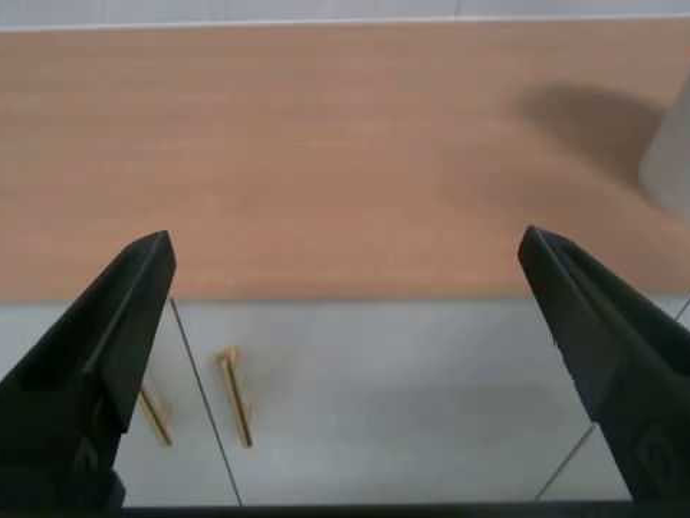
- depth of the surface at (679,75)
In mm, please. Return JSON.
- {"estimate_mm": 611}
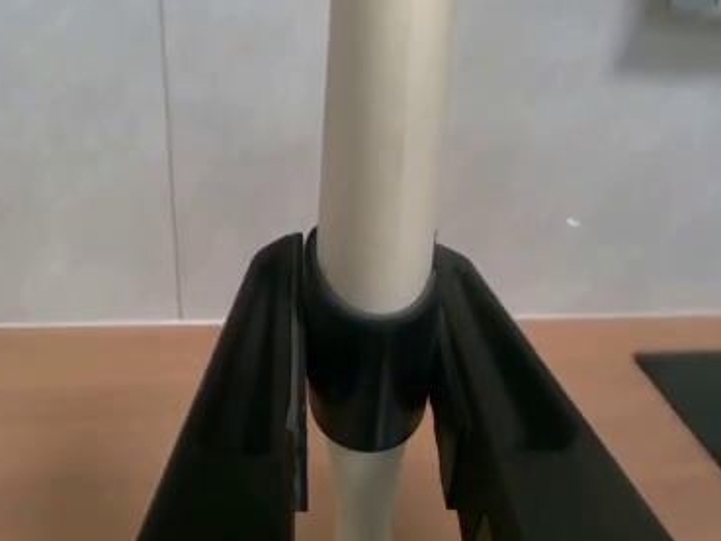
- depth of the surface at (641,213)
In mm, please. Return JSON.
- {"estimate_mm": 731}
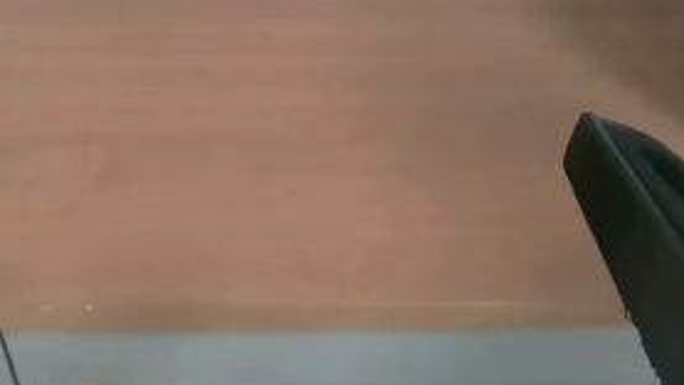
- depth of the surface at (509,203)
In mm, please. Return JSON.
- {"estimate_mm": 428}
